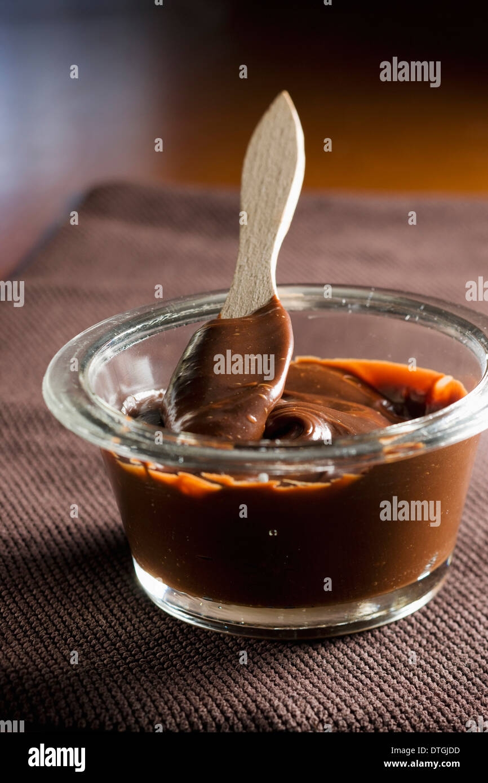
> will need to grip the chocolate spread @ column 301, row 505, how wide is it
Looks like 7.2 centimeters.
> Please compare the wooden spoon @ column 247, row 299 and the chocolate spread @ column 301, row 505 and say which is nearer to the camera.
The chocolate spread is the nearer one.
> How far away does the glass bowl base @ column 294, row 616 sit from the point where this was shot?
Depth: 28.2 centimeters.
